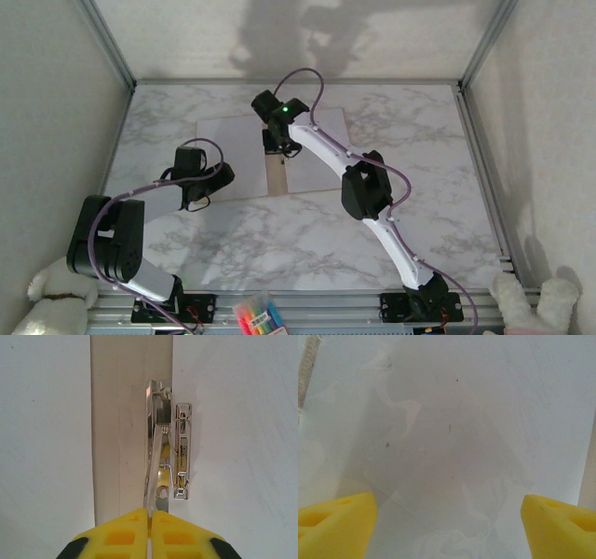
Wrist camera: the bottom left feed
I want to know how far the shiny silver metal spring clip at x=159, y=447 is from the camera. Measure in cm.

12.2 centimetres

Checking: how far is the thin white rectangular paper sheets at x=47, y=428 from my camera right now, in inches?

5.4 inches

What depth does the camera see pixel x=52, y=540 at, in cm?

15.0 centimetres

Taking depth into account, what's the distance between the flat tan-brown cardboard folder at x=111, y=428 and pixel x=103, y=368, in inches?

1.6 inches

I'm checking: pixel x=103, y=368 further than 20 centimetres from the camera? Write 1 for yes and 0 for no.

0

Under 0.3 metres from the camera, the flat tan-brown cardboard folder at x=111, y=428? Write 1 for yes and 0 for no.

1

